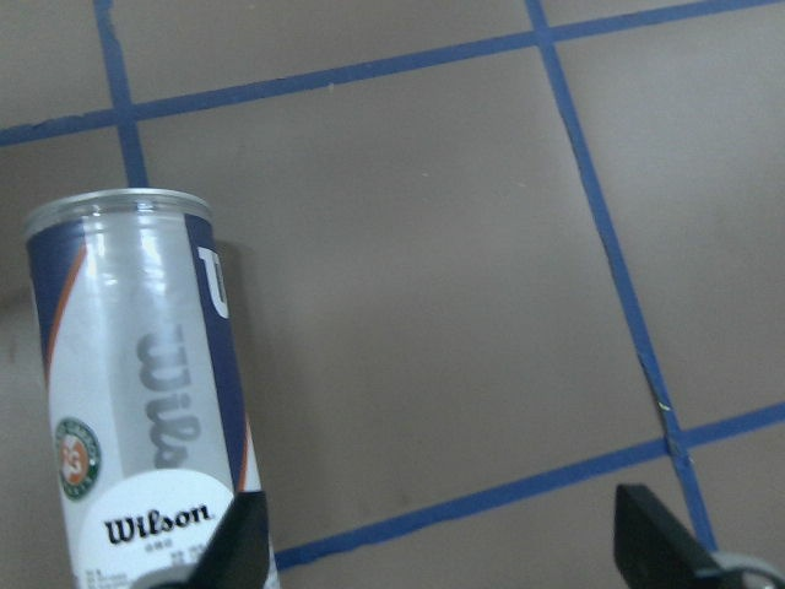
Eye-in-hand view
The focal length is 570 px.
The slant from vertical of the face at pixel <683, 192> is 90°.
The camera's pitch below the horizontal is 79°.
